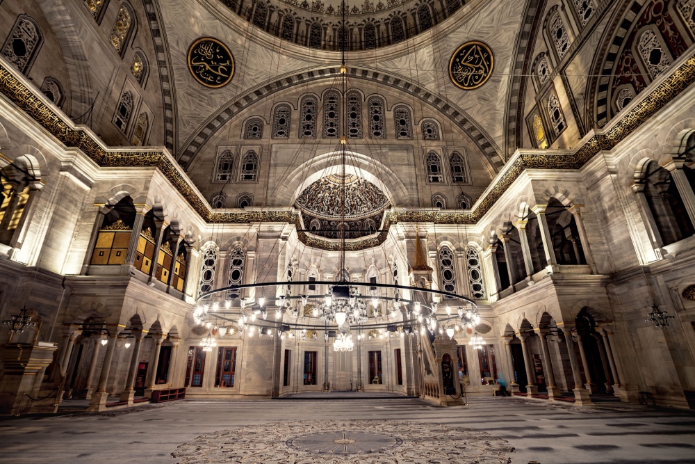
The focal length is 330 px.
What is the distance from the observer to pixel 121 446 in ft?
16.2

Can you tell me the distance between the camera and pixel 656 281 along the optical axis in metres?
9.03

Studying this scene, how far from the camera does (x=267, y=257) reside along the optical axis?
14.9 m

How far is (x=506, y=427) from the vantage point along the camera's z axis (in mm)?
6215

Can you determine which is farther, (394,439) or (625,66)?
(625,66)

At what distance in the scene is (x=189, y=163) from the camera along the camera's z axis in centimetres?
1641

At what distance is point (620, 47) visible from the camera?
34.5 ft

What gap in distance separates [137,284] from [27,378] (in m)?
3.14

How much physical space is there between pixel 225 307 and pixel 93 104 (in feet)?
28.9

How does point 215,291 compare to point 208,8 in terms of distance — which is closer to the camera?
point 215,291

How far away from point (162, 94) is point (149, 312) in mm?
10013

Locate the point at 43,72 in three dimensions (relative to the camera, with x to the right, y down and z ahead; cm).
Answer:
(-894, -468, 979)

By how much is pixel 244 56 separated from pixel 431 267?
44.7 feet

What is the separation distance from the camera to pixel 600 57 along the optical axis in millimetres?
10938

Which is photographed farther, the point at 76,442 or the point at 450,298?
the point at 450,298

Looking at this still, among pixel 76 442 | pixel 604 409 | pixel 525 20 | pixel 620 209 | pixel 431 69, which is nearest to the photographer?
pixel 76 442

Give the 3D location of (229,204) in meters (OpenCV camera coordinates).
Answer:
(-5.68, -1.30, 15.96)

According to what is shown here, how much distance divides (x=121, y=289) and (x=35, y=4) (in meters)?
8.47

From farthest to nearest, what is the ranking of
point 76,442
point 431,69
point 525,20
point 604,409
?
1. point 431,69
2. point 525,20
3. point 604,409
4. point 76,442

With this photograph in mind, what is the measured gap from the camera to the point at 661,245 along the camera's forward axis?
9.02 meters

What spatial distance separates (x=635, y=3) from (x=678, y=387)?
10787 mm

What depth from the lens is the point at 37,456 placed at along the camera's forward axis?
14.3 feet

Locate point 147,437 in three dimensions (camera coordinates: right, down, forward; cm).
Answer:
(-333, 343, 554)
